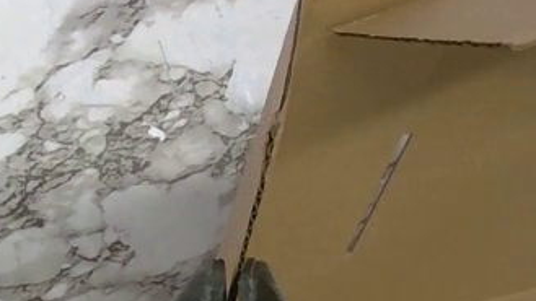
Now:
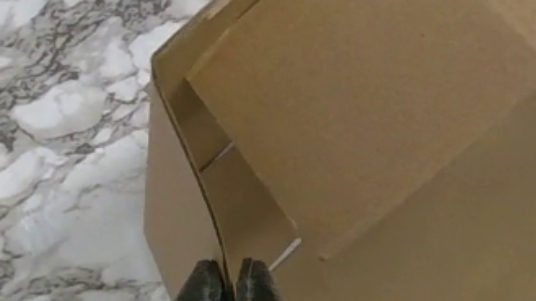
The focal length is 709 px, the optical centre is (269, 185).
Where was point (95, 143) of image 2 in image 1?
[47, 298]
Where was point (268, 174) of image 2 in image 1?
out of view
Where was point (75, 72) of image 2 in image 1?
[41, 219]
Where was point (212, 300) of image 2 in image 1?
on the gripper
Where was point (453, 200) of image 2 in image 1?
out of view
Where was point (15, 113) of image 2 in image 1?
out of view
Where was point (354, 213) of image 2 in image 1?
out of view
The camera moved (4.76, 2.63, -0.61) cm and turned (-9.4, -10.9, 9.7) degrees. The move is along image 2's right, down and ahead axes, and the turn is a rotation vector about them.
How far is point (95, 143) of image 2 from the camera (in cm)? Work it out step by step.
In image 1: (47, 298)
Lens distortion: small
Corrected for the turn = (47, 298) rotated by (9.4, 10.9, -9.7) degrees = (201, 202)
Parallax in x = 201 - 95 = 106 px
Pixels from centre = 201 - 269 = -68 px
Depth = (focal length * move right - pixels from centre * move ahead) / parallax = (709 * 4.76 - (-68) * (-0.61)) / 106 = (3374.84 - 41.48) / 106 = 3333.36 / 106 = 31.4 cm
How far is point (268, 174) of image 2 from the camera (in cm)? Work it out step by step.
In image 1: out of view, so can't triangulate
Depth by eye ≈ 16.2 cm
